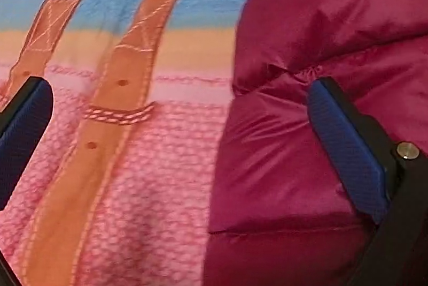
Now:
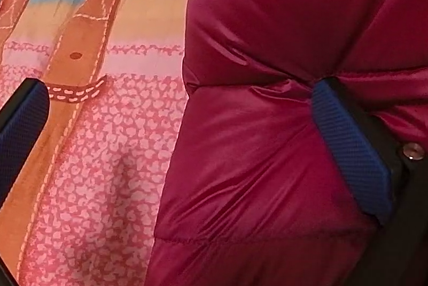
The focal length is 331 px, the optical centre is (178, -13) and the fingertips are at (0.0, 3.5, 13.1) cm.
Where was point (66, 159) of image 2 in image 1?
[120, 174]
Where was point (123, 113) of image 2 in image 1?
[172, 134]
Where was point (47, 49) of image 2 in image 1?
[92, 74]
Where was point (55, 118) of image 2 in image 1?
[106, 138]
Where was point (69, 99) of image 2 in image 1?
[119, 121]
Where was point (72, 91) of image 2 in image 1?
[122, 114]
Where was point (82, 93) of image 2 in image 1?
[132, 117]
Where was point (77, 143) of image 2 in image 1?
[130, 160]
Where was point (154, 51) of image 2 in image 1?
[197, 82]
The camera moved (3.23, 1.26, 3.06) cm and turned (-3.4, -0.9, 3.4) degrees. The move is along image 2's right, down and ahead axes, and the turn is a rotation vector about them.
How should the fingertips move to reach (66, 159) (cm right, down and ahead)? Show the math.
Same point in image 1: (120, 174)
Lens distortion: too large to triangulate
Depth by eye ≈ 14.4 cm
Right of the camera ≈ -5.6 cm
Down from the camera ≈ 8.6 cm
Offset = (right, down, depth) - fingertips = (-5.6, 8.6, 14.4) - (0.0, 3.5, 13.1) = (-5.6, 5.1, 1.3) cm
If I closed now, would that point be between the fingertips? no
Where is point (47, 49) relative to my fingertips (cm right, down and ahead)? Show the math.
Same point in image 1: (92, 74)
Lens distortion: too large to triangulate
Depth by eye ≈ 21.1 cm
Right of the camera ≈ -8.9 cm
Down from the camera ≈ 4.2 cm
Offset = (right, down, depth) - fingertips = (-8.9, 4.2, 21.1) - (0.0, 3.5, 13.1) = (-8.9, 0.7, 8.0) cm
If I closed now, would that point be between the fingertips? no
